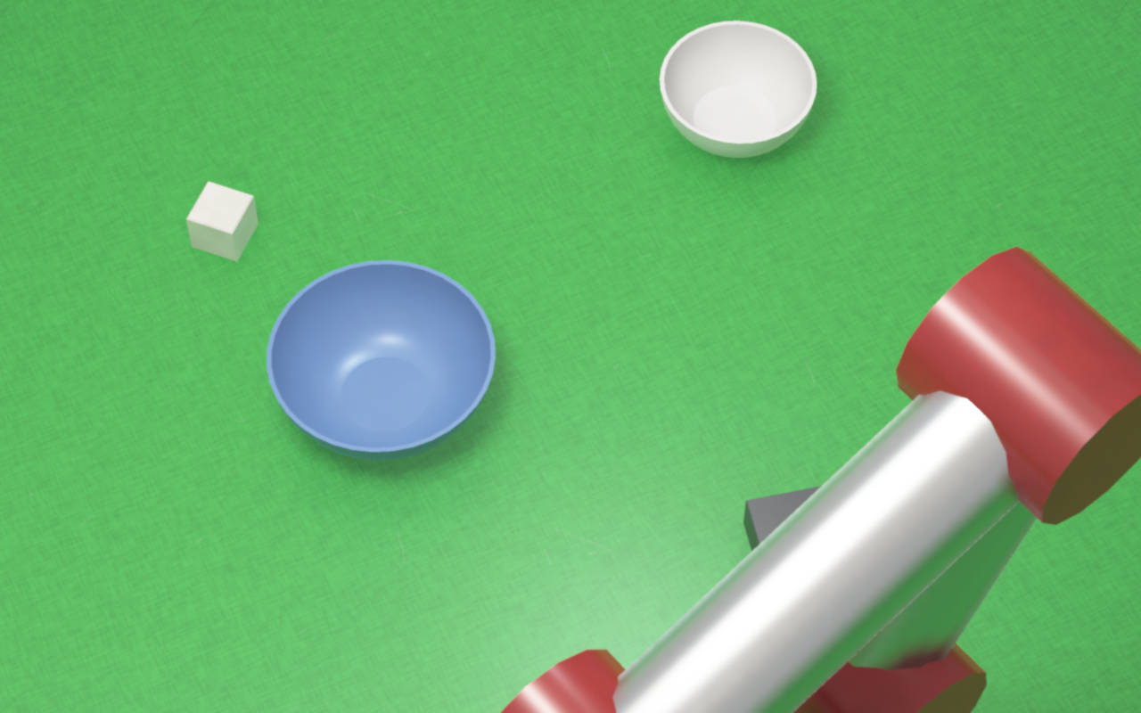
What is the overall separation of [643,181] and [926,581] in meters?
0.628

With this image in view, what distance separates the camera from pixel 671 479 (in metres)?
1.728

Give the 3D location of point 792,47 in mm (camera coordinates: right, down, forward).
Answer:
(159, -222, 1873)

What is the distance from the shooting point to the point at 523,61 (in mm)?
1922

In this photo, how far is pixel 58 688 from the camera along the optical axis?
164.3 cm

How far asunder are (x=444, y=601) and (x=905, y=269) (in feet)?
1.340

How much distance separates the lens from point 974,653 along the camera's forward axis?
165.9cm

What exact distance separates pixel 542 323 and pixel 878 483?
548mm

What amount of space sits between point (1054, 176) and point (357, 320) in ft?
1.672

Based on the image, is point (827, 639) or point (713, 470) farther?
point (713, 470)

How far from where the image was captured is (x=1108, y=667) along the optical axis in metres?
1.654

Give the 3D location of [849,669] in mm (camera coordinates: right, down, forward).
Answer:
(148, 167, 1391)

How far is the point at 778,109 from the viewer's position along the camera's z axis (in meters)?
1.889

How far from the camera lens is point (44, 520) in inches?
67.30

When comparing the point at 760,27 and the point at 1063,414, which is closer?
the point at 1063,414

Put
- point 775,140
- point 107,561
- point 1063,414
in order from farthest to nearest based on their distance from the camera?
point 775,140
point 107,561
point 1063,414

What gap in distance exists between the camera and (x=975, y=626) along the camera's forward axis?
166.9 cm

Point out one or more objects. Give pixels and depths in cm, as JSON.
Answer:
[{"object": "bowl", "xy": [381, 359], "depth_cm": 177.4}]
